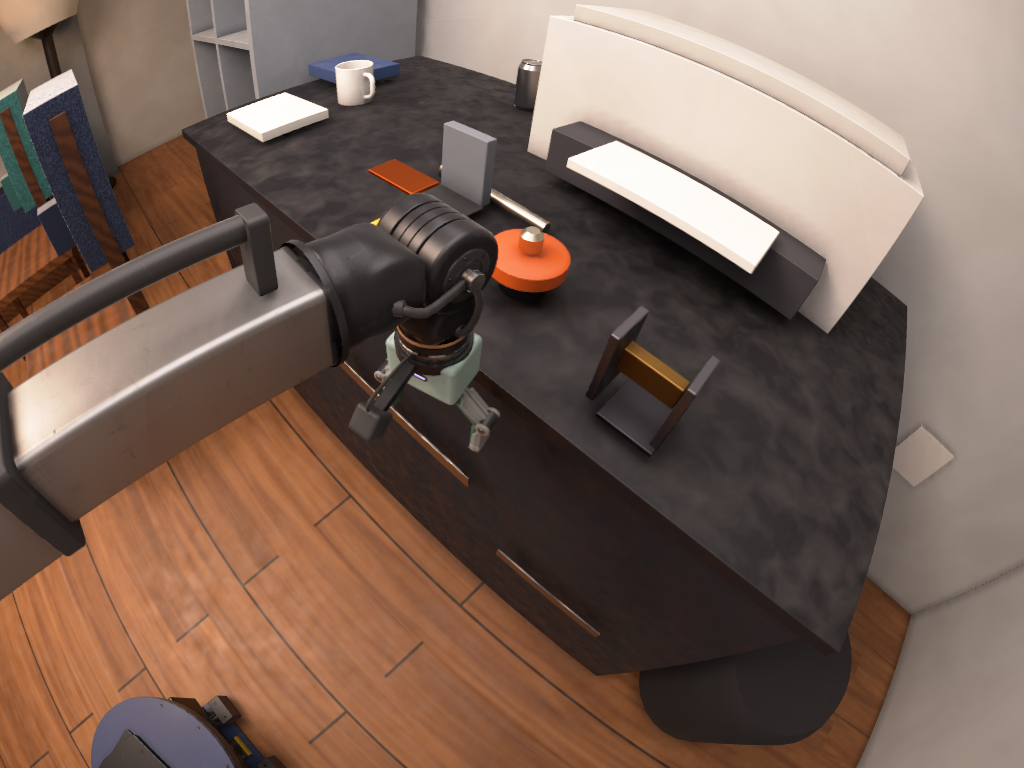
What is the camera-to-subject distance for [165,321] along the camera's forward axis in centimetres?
19.5

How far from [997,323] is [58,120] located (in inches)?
78.78

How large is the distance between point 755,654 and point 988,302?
0.909 metres

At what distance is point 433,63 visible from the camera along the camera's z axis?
1.173 meters

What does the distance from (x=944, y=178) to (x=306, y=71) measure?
5.289ft

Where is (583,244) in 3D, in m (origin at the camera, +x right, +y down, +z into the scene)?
(0.103, -0.202, 0.649)

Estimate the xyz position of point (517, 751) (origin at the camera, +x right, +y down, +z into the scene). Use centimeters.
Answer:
(1.4, 91.1, 90.5)

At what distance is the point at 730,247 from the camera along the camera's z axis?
0.490 m

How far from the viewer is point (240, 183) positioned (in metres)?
0.700

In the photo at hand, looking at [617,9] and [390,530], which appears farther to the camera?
[390,530]

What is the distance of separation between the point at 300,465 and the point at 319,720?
74.3 centimetres

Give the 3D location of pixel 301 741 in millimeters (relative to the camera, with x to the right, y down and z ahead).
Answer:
(-525, 891, 838)

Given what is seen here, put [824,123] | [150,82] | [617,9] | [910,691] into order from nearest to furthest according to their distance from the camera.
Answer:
[824,123] → [617,9] → [910,691] → [150,82]

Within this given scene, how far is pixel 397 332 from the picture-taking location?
14.72 inches

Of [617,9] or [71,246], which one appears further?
[71,246]

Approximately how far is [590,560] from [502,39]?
135.4 cm

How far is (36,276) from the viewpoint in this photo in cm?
103.0

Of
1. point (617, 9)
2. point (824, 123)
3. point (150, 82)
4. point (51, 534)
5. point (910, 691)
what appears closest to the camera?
point (51, 534)

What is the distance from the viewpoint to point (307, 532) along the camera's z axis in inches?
46.54

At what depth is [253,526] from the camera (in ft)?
3.810

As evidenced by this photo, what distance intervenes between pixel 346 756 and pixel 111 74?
13.145ft

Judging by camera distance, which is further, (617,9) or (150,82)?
(150,82)

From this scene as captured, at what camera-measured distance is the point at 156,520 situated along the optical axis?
110.1 cm
